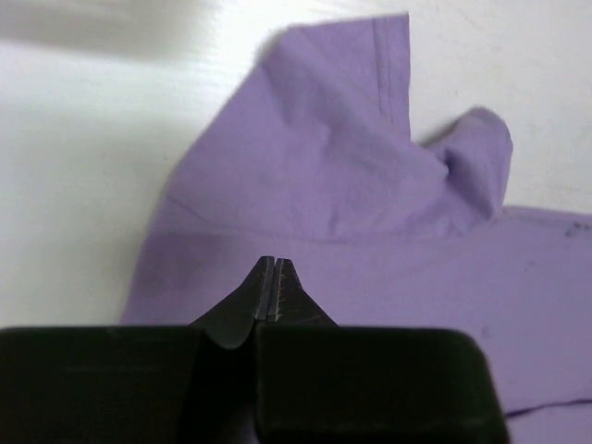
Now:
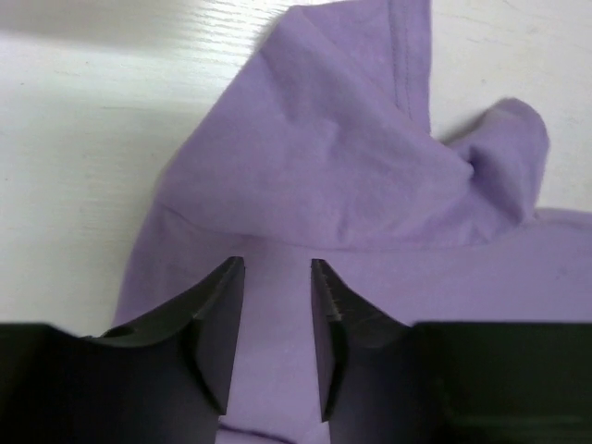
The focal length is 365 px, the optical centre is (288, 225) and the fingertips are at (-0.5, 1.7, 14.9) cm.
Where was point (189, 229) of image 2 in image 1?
[197, 222]
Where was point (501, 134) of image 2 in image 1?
[472, 138]
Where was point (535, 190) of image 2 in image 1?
[502, 188]
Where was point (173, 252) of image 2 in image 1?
[181, 244]
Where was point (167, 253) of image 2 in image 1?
[176, 244]
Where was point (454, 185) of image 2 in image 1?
[432, 183]
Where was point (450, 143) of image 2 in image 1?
[428, 146]
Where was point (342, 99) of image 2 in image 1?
[334, 107]
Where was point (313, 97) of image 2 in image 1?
[308, 104]
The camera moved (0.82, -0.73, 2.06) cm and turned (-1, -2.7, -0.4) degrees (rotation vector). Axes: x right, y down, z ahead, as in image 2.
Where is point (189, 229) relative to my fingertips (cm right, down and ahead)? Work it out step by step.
In image 1: (197, 222)
Lens distortion: small
Without the rotation = (197, 222) rotated by (1, 2.7, 0.4) degrees = (215, 215)
Shift in x = 215 - 189 = 26 px
Pixels from centre = 215 - 288 = -73 px
Depth = (focal length · move right - pixels from centre · move ahead) / shift = (365 · 0.82 - (-73) · 2.06) / 26 = (299.3 - (-150.38)) / 26 = 449.68 / 26 = 17.3 cm
Right of the camera = (x - centre x) · depth / focal length = (189 - 288) · 17.3 / 365 = -4.7 cm
Down from the camera = (y - centre y) · depth / focal length = (229 - 225) · 17.3 / 365 = 0.2 cm
From the fingertips = (right, down, depth) - fingertips = (-4.7, 0.2, 17.3) - (-0.5, 1.7, 14.9) = (-4.2, -1.5, 2.4) cm
Would the fingertips close on that exact spot? no
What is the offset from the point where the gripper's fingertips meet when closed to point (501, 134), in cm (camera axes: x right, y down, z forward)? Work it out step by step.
In image 1: (472, 138)
Lens distortion: small
Without the rotation = (472, 138) rotated by (1, 2.7, 0.4) degrees = (496, 130)
Shift in x = 496 - 501 = -5 px, too small to triangulate
Depth by eye ≈ 18.5 cm
Right of the camera = (x - centre x) · depth / focal length = (501 - 288) · 18.5 / 365 = 10.8 cm
Down from the camera = (y - centre y) · depth / focal length = (134 - 225) · 18.5 / 365 = -4.6 cm
From the fingertips = (right, down, depth) - fingertips = (10.8, -4.6, 18.5) - (-0.5, 1.7, 14.9) = (11.3, -6.3, 3.6) cm
Would the fingertips close on that exact spot? no
